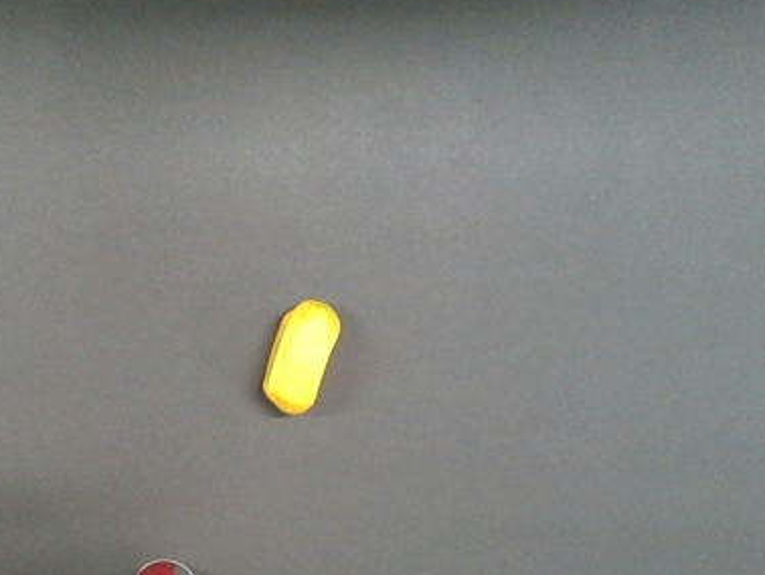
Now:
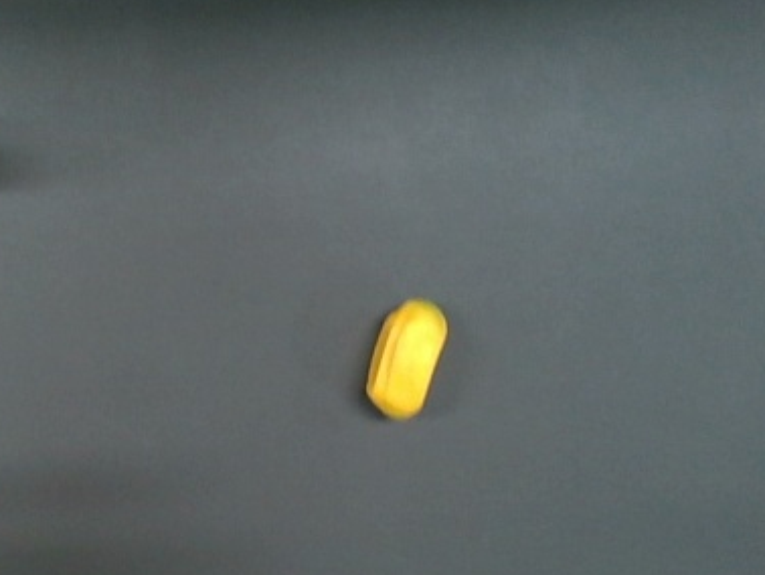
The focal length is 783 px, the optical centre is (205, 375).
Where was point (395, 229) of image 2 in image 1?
[294, 231]
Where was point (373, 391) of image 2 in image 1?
[268, 388]
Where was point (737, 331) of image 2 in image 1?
[612, 338]
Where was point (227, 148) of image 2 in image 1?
[133, 147]
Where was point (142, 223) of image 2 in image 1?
[48, 217]
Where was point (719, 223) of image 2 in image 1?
[596, 236]
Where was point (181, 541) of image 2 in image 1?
[81, 533]
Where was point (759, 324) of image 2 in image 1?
[632, 333]
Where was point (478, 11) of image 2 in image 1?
[375, 26]
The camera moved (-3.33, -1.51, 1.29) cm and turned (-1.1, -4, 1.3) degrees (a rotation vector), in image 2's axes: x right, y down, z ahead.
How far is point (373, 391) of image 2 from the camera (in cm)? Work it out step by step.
In image 1: (268, 388)
Lens distortion: small
With the camera's turn undone = (268, 388) rotated by (1.1, 4, -1.3) degrees = (324, 371)
Parallax in x = 324 - 373 = -49 px
Pixels from centre = 324 - 205 = 119 px
Depth = (focal length * move right - pixels from centre * move ahead) / parallax = (783 * (-3.33) - 119 * 1.29) / (-49) = (-2607.39 - 153.51) / (-49) = -2760.9 / (-49) = 56.3 cm
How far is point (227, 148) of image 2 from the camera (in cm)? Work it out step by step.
In image 1: (133, 147)
Lens distortion: small
With the camera's turn undone = (133, 147) rotated by (1.1, 4, -1.3) degrees = (182, 133)
Parallax in x = 182 - 227 = -45 px
Pixels from centre = 182 - 205 = -23 px
Depth = (focal length * move right - pixels from centre * move ahead) / parallax = (783 * (-3.33) - (-23) * 1.29) / (-45) = (-2607.39 - (-29.67)) / (-45) = -2577.72 / (-45) = 57.3 cm
